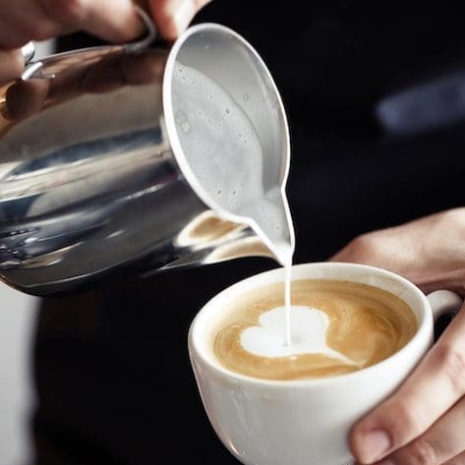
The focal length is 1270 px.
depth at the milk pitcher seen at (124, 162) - 438 millimeters
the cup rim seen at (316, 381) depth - 438 millimeters
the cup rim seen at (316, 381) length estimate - 90 millimeters
